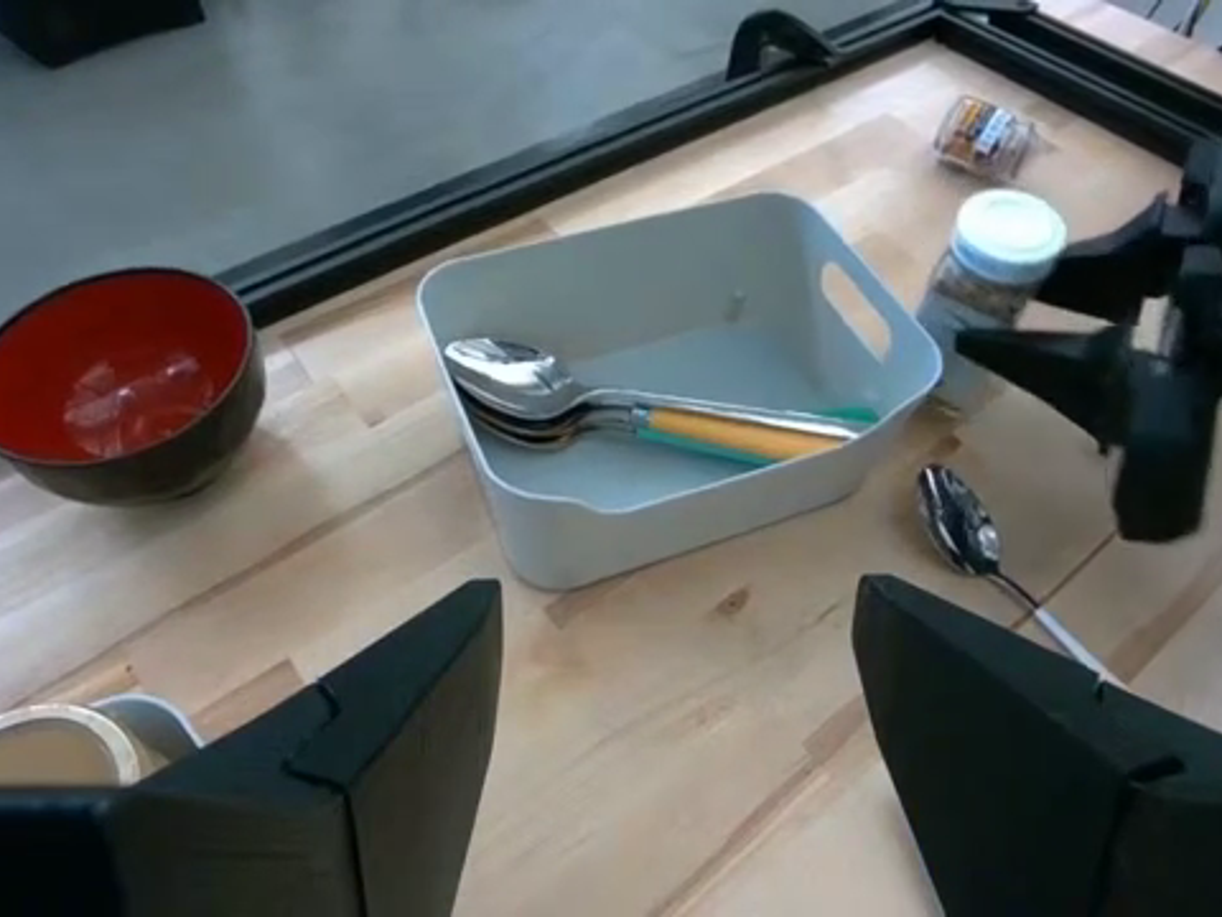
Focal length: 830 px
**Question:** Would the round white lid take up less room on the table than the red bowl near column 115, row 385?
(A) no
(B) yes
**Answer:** (B) yes

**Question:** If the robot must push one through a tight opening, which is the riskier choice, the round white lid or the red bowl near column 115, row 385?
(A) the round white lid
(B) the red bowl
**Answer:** (B) the red bowl

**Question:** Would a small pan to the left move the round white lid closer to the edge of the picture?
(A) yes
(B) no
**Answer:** (A) yes

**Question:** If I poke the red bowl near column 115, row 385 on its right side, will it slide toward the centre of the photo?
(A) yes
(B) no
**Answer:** (B) no

